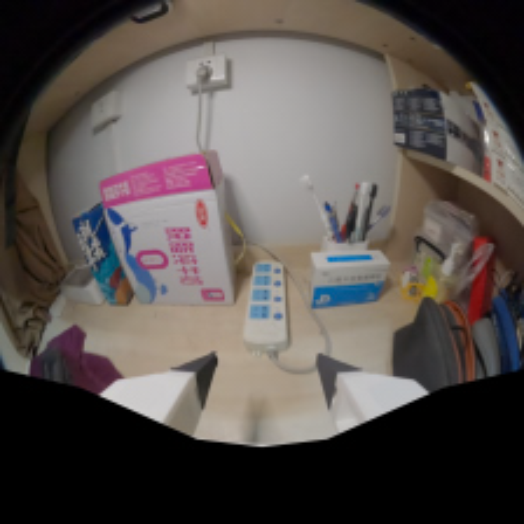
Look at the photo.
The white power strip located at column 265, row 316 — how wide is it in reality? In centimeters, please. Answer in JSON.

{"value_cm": 6.3}

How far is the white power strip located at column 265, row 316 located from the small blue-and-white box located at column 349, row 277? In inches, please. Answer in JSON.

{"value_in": 6.3}

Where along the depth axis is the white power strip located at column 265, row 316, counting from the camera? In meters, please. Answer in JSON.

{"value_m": 0.323}

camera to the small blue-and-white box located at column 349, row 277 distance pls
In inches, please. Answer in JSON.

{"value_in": 13.2}

